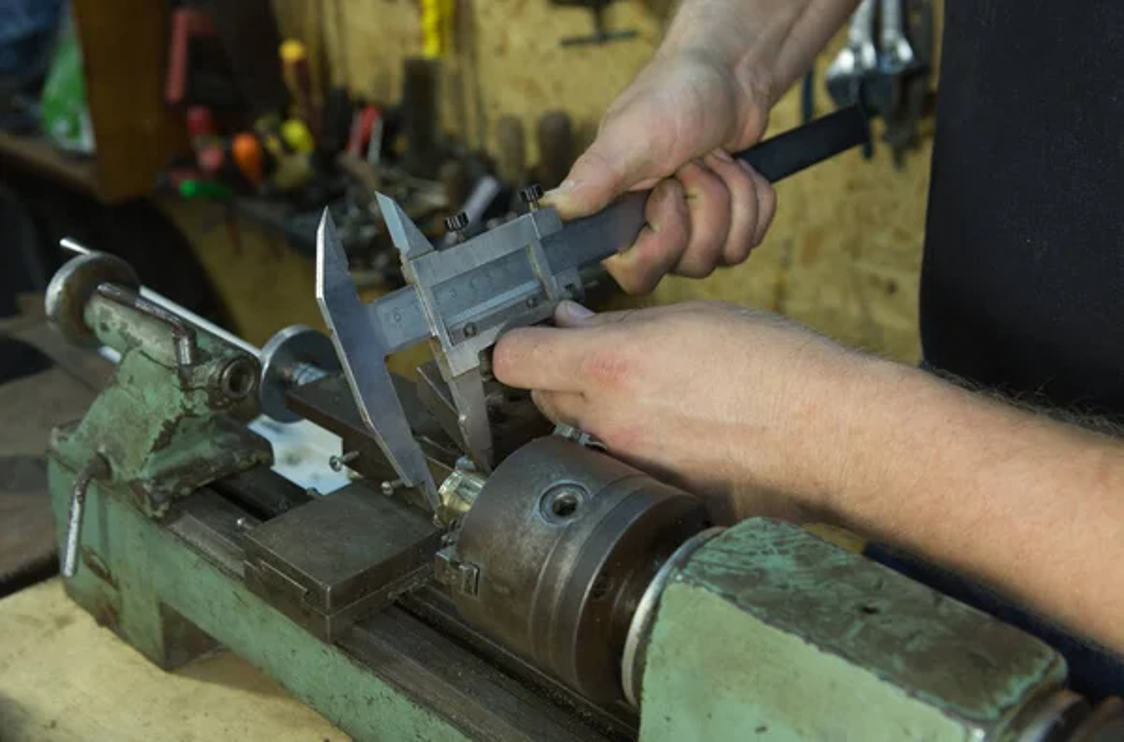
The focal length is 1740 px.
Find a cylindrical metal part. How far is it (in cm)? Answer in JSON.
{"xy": [568, 557], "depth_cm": 60.5}
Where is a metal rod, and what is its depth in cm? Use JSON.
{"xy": [177, 308], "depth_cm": 91.1}
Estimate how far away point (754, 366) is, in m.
0.652
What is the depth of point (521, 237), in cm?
71.5
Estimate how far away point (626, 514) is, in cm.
60.9
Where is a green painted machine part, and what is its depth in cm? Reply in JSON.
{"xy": [165, 407], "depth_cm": 77.6}
